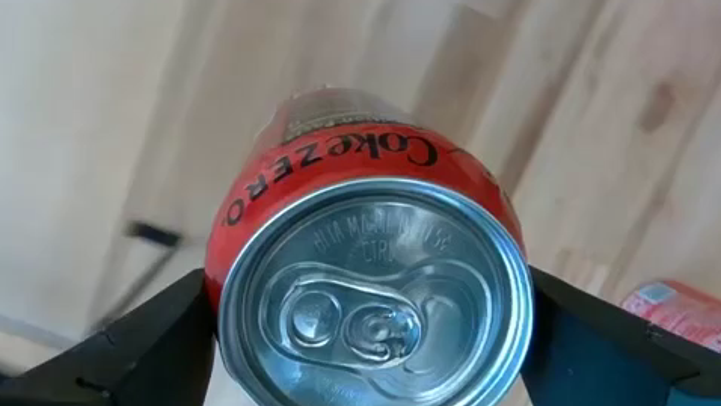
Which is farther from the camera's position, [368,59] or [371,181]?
[368,59]

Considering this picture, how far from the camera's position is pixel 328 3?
30.7cm

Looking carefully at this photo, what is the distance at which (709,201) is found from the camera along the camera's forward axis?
36.1 centimetres

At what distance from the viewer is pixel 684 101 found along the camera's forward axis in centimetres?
34.6

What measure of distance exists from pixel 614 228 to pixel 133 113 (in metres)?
0.34

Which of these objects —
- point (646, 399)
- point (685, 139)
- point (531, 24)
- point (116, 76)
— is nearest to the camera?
point (646, 399)

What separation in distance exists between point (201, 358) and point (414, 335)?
4.0 cm

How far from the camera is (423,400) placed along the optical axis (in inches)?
3.43

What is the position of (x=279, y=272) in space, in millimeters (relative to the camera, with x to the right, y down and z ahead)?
(-13, 11, 80)

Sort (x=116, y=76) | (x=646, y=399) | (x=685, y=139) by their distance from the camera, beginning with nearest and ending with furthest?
(x=646, y=399) → (x=116, y=76) → (x=685, y=139)

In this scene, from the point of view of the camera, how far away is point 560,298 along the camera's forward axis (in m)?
0.09

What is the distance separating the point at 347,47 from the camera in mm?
313

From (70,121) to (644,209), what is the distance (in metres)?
0.39

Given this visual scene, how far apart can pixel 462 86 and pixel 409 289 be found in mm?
266

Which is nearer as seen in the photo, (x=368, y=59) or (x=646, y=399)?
(x=646, y=399)

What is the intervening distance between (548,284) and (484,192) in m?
0.03

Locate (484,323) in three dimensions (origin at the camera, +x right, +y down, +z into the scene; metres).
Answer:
(0.021, 0.021, 0.085)

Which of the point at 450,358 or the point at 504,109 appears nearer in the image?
the point at 450,358

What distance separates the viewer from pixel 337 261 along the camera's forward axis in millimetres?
80

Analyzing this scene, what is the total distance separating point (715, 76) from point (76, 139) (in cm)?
42.5

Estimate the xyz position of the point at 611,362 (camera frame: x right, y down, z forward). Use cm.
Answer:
(3.7, 2.3, 7.4)

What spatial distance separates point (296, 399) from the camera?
85mm

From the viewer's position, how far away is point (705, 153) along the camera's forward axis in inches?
13.94
